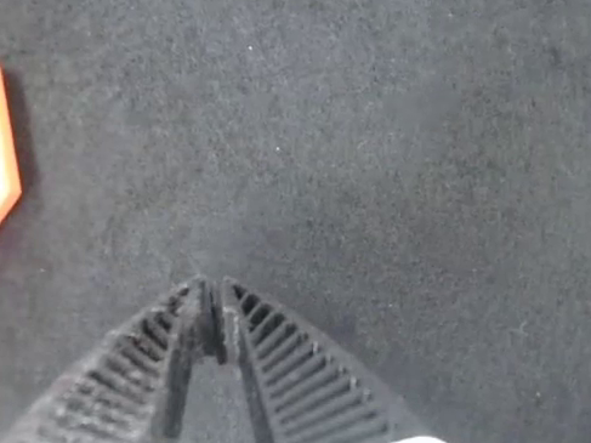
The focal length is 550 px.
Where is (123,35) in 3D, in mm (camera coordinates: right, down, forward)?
(-45, -48, 141)

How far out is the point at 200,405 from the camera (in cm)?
13.8

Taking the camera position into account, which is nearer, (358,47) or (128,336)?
(128,336)

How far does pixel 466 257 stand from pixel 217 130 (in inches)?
2.87

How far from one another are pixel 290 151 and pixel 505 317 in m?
0.07

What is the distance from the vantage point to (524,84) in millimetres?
152

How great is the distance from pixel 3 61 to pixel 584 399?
6.83 inches

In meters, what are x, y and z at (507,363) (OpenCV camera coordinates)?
(0.055, 0.037, 0.147)

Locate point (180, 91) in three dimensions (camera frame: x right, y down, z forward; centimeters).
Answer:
(-3.0, -3.4, 14.2)

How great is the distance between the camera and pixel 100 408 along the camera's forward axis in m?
0.09

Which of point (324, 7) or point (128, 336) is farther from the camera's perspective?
point (324, 7)

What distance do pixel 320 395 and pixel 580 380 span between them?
0.293 ft

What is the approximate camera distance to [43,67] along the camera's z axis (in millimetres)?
138

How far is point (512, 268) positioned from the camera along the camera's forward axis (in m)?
0.15

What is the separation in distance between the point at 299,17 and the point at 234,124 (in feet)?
0.11

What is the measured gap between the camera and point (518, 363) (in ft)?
0.48

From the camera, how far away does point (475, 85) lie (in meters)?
0.15

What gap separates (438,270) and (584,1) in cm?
8.3

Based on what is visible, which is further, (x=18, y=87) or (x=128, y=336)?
(x=18, y=87)

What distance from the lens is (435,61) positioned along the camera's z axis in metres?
0.15

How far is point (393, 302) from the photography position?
14.5 centimetres
